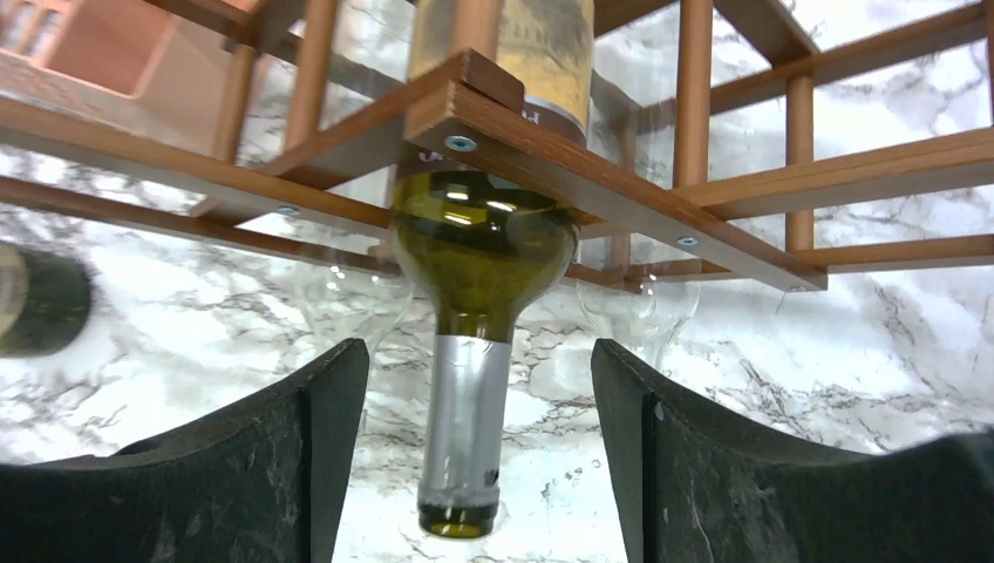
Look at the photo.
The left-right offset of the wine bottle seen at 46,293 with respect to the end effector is 28.0 cm left.
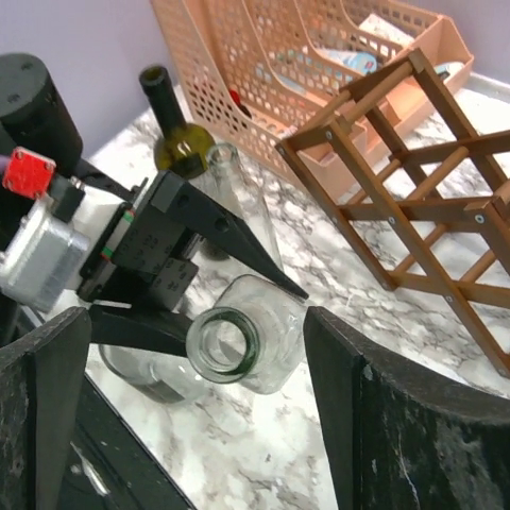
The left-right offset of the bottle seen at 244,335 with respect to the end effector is 2.1 cm right.
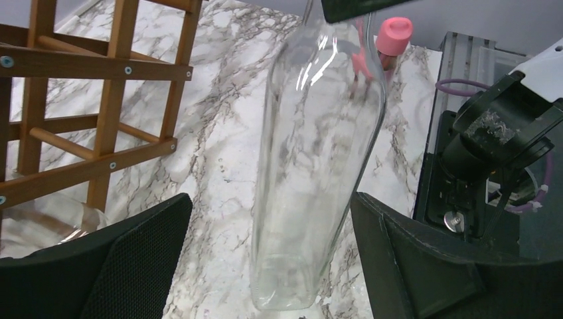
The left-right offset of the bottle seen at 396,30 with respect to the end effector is 15.7 cm right.
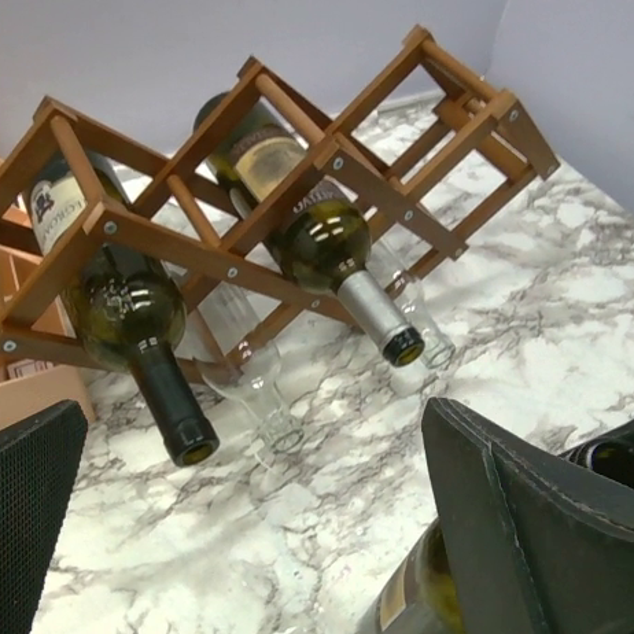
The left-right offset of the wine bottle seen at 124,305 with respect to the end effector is 8.9 cm left.
